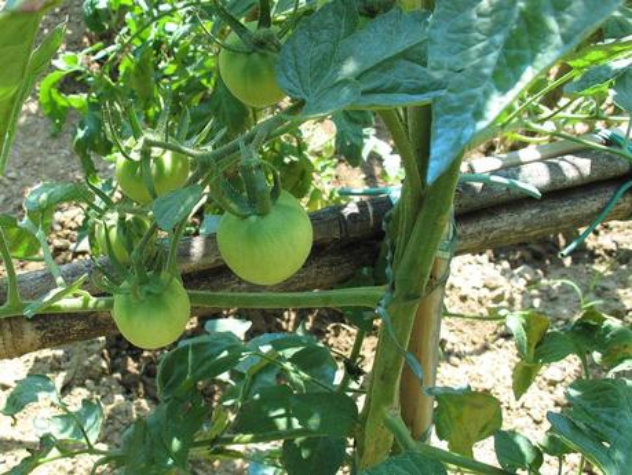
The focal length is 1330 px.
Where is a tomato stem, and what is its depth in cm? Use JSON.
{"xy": [431, 450], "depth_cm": 90.8}
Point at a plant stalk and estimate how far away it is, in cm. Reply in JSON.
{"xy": [405, 314], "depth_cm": 92.1}
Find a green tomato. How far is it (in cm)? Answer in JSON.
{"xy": [266, 241], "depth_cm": 76.4}
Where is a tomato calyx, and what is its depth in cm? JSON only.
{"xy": [252, 187], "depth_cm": 76.4}
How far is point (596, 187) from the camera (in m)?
1.208
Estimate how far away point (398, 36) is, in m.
0.696
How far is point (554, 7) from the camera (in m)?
0.564
